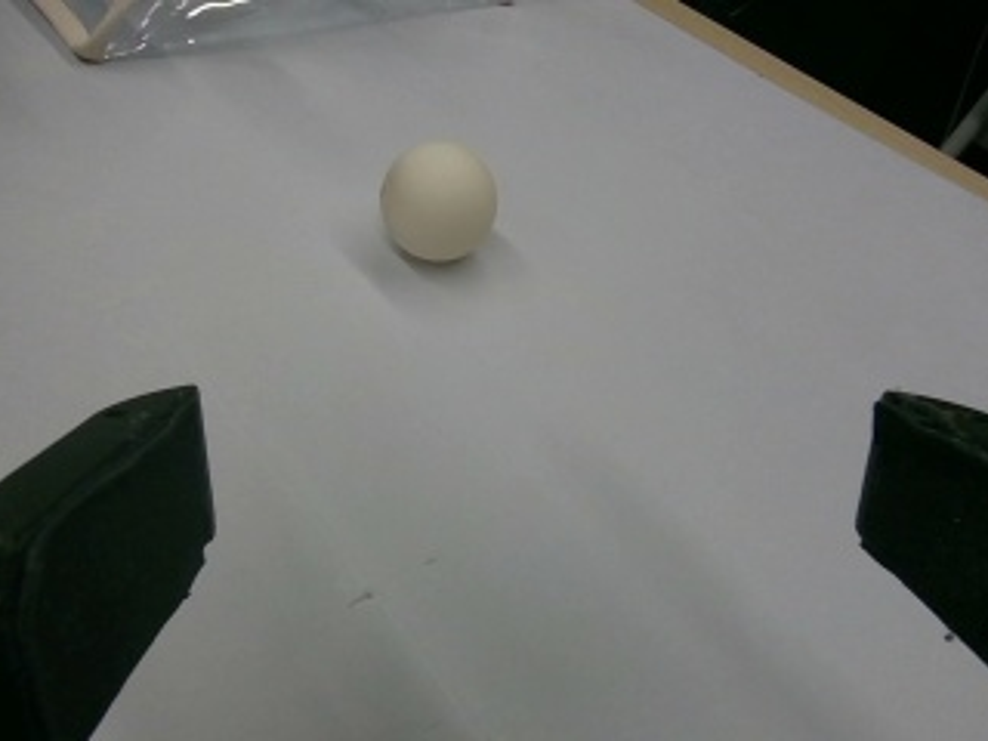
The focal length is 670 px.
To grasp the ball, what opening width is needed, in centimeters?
3.8 centimetres
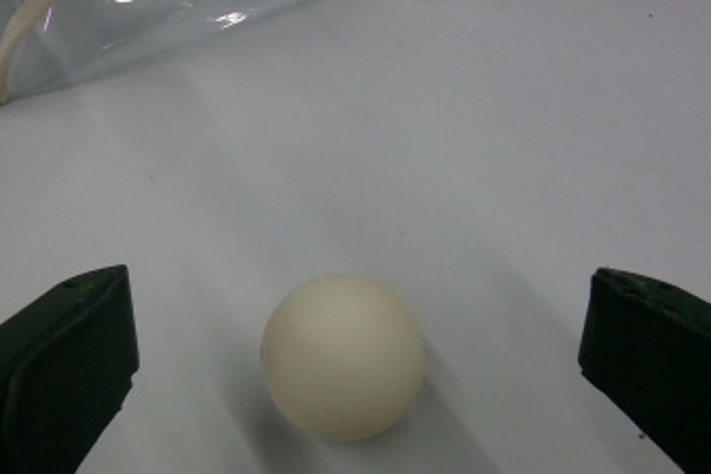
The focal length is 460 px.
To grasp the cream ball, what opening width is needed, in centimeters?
3.7 centimetres
